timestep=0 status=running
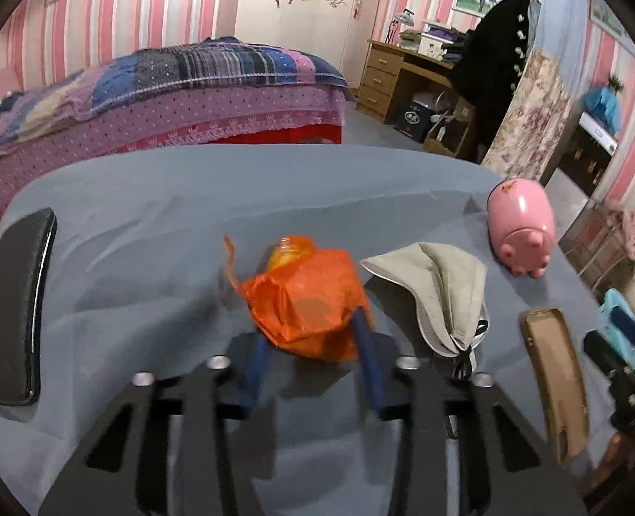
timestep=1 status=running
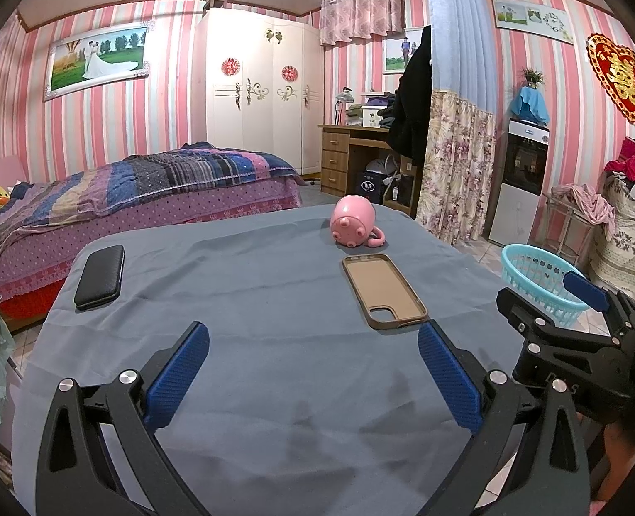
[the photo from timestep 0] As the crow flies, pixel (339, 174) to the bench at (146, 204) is sixteen centimetres.
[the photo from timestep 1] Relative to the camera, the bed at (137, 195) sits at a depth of eighty-nine centimetres.
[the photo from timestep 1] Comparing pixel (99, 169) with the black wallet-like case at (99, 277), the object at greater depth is pixel (99, 169).
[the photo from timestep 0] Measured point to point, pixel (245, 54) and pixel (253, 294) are ninety-nine centimetres apart.
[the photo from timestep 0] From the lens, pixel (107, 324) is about ten centimetres away.
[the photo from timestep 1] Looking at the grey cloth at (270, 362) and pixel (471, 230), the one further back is pixel (471, 230).
